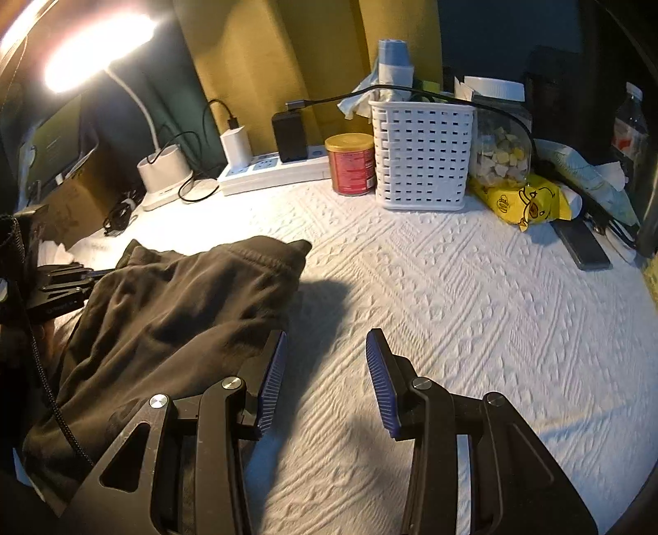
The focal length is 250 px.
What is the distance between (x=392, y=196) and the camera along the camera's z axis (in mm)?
245

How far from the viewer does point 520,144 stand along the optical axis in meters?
0.17

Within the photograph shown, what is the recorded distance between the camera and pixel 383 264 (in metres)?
0.21

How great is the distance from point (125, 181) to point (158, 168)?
0.16 meters

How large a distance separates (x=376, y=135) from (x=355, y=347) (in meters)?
0.18

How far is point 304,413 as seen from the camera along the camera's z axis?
135 millimetres

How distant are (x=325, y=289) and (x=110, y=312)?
7.87 inches

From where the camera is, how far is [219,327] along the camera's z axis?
14.0 centimetres

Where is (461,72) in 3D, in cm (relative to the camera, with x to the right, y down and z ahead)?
(15.0, -21.8, 18.7)

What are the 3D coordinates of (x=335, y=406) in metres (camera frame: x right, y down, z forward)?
(0.006, 0.082, 0.136)

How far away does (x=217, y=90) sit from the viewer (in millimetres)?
275

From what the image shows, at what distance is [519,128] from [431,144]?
0.10 meters

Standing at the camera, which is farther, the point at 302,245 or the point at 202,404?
the point at 302,245

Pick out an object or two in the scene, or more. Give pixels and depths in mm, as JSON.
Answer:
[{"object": "white basket", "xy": [424, 157], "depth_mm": 207}, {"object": "red can", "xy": [352, 165], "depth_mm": 260}, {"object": "yellow packet", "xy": [527, 204], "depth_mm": 181}, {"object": "jar", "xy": [500, 152], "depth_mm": 186}]

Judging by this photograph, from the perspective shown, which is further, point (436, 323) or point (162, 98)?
point (162, 98)

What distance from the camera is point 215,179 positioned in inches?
15.17

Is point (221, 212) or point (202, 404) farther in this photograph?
point (221, 212)

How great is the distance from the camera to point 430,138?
0.19m
